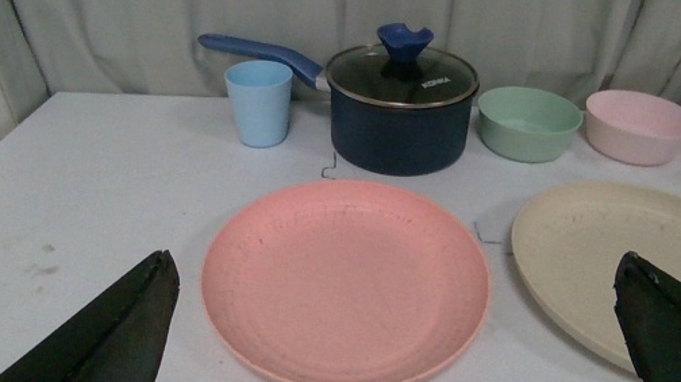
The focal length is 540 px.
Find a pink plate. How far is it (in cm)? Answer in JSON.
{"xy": [346, 286], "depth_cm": 43.9}
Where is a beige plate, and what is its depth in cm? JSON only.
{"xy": [572, 235], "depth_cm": 49.9}
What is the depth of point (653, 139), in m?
0.59
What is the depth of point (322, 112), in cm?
70.9
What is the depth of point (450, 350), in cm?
37.0
